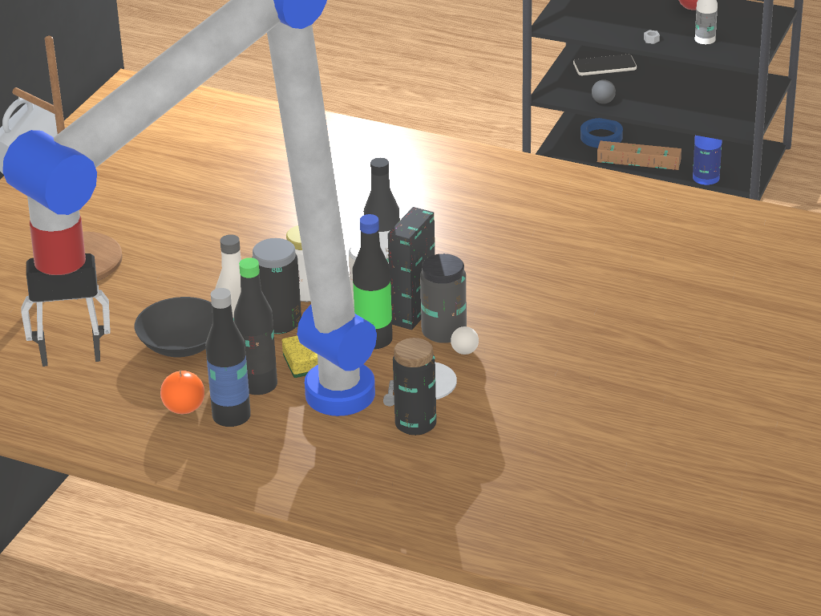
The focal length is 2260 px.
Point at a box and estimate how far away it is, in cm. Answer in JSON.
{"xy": [408, 263], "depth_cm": 362.0}
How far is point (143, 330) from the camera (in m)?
3.672
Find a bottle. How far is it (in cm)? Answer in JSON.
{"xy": [373, 281], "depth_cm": 358.0}
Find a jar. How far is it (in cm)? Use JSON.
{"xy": [414, 387], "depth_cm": 341.0}
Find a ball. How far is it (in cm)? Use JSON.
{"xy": [464, 340], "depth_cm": 360.9}
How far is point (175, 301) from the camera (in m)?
3.715
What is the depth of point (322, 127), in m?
3.220
